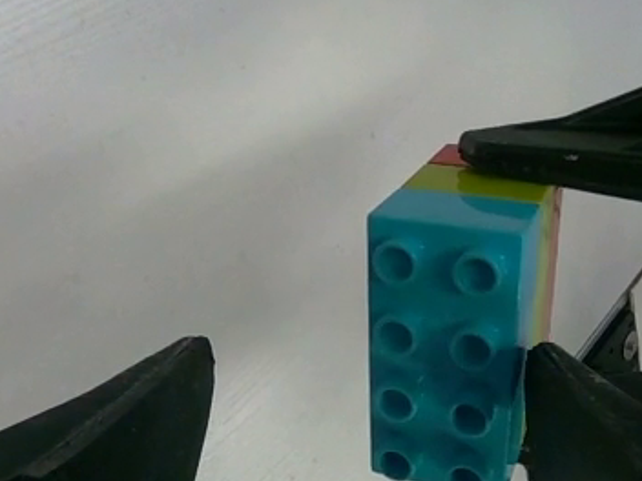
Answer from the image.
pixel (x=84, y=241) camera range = 11.4 in.
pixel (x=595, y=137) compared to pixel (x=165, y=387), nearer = Pixel (x=165, y=387).
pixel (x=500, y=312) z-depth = 5.2 in.
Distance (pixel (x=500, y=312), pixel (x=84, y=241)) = 8.0 in.
